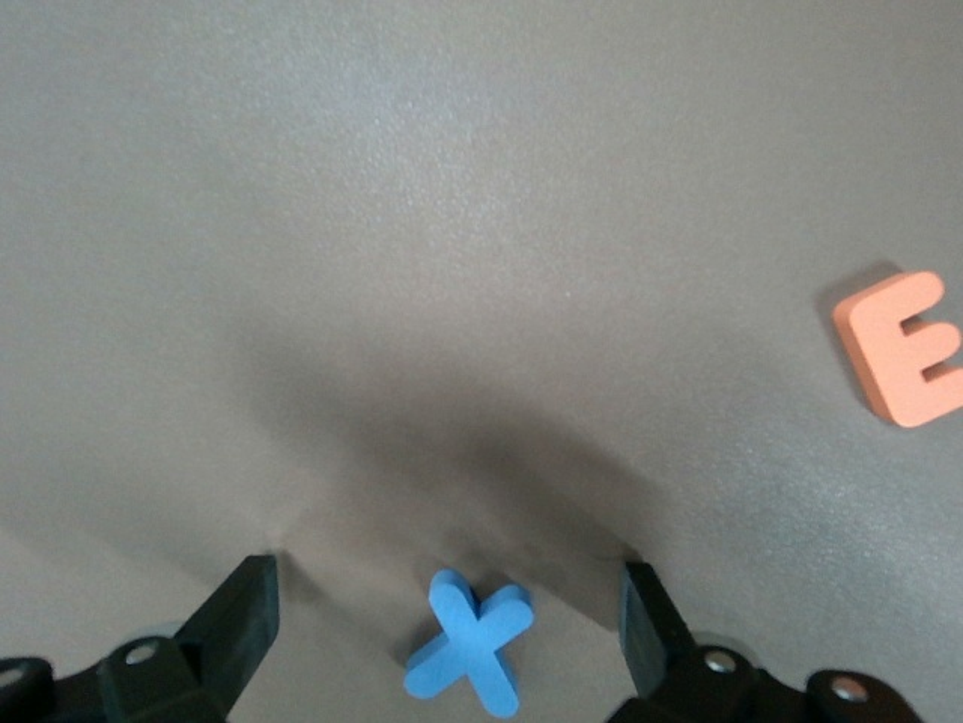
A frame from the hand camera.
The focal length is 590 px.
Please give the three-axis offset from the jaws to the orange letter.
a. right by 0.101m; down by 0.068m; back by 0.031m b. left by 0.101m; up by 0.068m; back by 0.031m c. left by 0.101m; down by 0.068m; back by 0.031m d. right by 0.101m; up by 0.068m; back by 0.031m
d
